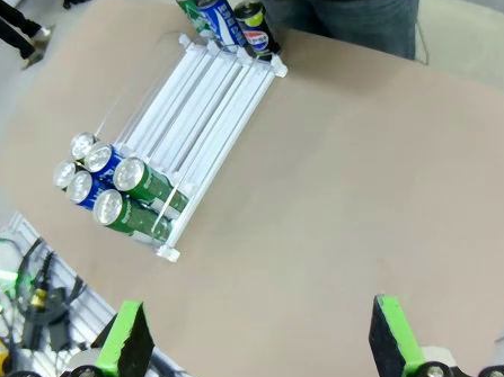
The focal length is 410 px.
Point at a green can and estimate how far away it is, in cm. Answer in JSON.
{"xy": [116, 212], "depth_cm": 52.8}
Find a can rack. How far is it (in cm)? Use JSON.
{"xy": [189, 122], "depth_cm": 72.0}
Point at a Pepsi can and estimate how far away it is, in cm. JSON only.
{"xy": [214, 7], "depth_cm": 65.3}
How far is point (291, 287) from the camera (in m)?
0.556
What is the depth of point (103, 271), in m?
0.674
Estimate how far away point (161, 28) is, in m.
0.861
